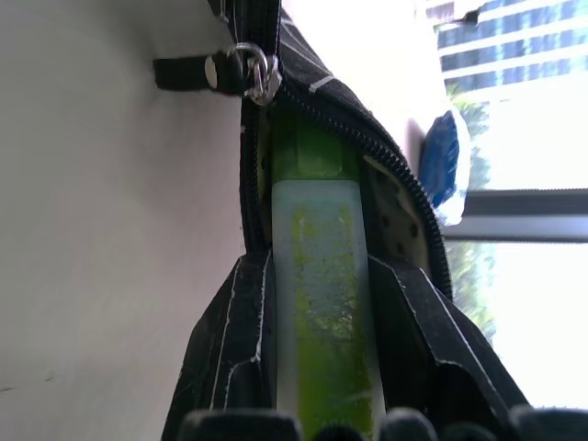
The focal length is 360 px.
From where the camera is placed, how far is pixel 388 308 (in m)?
0.075

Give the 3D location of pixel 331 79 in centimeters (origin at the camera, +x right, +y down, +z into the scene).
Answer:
(1.1, -3.8, 9.6)

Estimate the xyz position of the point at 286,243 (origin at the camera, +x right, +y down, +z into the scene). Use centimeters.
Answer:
(-0.1, 0.6, 8.9)

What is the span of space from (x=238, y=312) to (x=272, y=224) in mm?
31

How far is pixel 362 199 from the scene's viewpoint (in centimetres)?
9.9

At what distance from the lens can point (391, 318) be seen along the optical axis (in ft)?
0.238

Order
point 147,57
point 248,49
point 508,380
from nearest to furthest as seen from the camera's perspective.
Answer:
point 508,380, point 248,49, point 147,57

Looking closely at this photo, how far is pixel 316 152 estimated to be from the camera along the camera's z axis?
0.097 metres

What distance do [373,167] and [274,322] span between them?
47mm

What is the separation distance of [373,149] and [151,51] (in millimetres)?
103

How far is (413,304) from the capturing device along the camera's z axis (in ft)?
0.218

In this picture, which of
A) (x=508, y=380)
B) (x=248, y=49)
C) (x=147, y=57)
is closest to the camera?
(x=508, y=380)

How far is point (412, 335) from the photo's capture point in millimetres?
63

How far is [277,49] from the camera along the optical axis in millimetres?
85

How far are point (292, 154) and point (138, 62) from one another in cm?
8.3

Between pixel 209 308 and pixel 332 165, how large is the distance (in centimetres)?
4.9

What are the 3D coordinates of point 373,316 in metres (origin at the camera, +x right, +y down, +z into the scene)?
(0.019, 0.022, 0.082)

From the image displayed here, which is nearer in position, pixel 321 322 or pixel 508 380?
pixel 508 380

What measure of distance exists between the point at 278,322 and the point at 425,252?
43mm

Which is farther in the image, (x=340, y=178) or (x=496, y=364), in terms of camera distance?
(x=340, y=178)

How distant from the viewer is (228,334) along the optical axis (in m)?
0.061

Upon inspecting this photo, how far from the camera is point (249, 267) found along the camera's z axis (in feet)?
0.268

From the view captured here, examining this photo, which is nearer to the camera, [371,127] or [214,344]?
[214,344]
